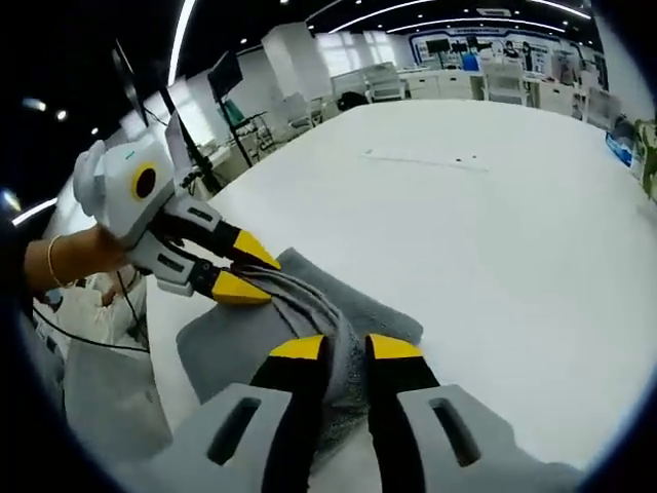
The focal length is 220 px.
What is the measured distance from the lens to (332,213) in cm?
32.4

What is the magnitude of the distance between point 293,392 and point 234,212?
1.623 ft

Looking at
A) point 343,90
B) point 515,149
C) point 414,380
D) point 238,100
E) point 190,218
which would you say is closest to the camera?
point 414,380

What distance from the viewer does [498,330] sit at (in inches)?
5.10

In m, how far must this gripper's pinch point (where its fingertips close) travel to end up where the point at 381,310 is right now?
0.04

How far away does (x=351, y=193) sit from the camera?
344 mm

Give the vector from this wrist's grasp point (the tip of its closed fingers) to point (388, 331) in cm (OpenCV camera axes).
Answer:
(2.5, 1.2, 2.1)

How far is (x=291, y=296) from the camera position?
0.553ft

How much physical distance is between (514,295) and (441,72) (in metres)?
2.68

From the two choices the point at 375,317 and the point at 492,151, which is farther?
the point at 492,151

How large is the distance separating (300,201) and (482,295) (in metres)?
0.32

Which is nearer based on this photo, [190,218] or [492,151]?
[190,218]

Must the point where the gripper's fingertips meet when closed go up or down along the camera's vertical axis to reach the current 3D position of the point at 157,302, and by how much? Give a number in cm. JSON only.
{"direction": "down", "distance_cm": 7.8}

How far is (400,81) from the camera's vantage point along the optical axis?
2.10m

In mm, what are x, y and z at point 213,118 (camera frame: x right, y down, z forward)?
(-2704, -2594, 3546)

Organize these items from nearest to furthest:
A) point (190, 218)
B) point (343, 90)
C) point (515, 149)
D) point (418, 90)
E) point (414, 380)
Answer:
1. point (414, 380)
2. point (190, 218)
3. point (515, 149)
4. point (418, 90)
5. point (343, 90)

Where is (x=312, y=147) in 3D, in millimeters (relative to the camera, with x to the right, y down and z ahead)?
(-85, -290, 637)

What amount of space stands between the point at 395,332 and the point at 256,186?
1.735 feet

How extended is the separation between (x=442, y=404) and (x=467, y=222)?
0.22 m

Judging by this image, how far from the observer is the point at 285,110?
3.11 m

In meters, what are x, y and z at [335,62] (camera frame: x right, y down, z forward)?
(-0.111, -4.326, 3.998)

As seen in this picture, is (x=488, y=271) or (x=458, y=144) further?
(x=458, y=144)

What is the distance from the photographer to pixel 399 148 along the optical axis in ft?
1.39

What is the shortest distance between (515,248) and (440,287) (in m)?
0.10

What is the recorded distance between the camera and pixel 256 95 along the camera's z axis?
3.75m

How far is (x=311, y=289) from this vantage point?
16.5cm

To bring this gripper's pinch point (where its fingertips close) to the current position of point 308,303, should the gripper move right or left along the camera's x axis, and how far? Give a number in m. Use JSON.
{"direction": "left", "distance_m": 0.035}
